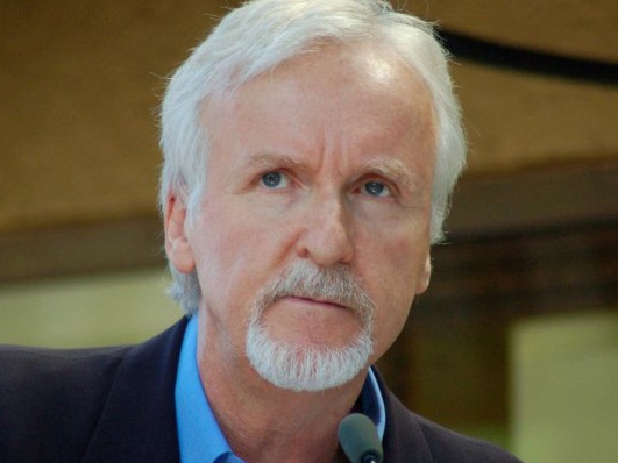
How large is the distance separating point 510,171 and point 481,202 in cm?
30

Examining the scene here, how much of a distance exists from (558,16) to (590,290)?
146 centimetres

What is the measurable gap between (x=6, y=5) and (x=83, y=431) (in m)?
5.41

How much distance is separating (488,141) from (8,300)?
82.3 inches

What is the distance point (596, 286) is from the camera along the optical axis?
10.5 meters

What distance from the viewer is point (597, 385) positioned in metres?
10.4

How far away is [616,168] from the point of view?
386 inches

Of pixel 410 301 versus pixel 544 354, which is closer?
pixel 410 301

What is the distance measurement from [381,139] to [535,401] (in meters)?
5.72

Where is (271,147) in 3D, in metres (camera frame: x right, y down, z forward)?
(-0.05, -0.12, 4.68)

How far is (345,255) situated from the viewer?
4594mm

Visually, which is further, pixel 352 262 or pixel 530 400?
pixel 530 400

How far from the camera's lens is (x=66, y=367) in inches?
195

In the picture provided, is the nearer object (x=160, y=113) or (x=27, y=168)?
(x=160, y=113)

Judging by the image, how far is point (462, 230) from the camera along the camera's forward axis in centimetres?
1044

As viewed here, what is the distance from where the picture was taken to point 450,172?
520 centimetres

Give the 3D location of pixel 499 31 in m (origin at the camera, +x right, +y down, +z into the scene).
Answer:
(0.52, -0.55, 9.28)

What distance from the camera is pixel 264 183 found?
4.69 metres

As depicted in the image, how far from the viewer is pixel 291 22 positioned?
4847mm

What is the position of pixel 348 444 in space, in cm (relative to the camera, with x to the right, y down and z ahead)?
(5, 28, 451)

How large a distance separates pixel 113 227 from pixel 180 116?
5.56 meters
